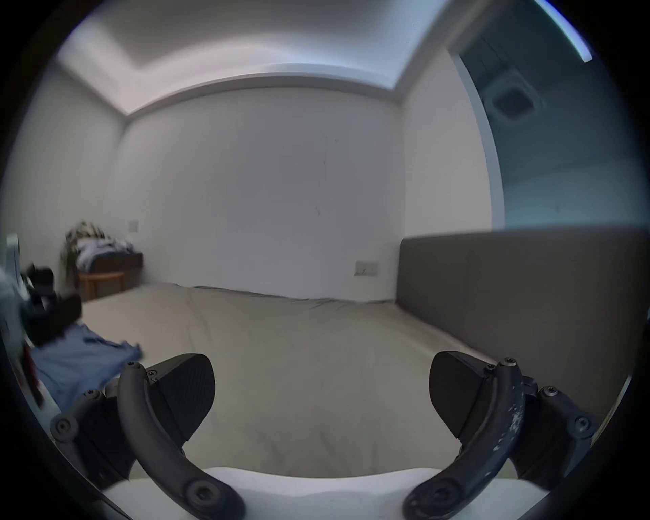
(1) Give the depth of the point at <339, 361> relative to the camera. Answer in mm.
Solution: I'd estimate 595 mm.
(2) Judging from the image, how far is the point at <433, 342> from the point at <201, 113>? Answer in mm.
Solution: About 2463 mm apart.
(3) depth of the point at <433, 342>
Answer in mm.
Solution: It's roughly 704 mm from the lens.
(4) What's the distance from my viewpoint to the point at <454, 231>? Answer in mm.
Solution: It's roughly 832 mm from the lens.
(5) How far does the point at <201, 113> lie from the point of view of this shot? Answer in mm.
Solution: The depth is 1221 mm.
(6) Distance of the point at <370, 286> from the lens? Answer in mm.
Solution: Estimated at 1414 mm.
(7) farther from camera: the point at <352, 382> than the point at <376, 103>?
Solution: no
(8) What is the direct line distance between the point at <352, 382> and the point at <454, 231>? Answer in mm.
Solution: ~846 mm
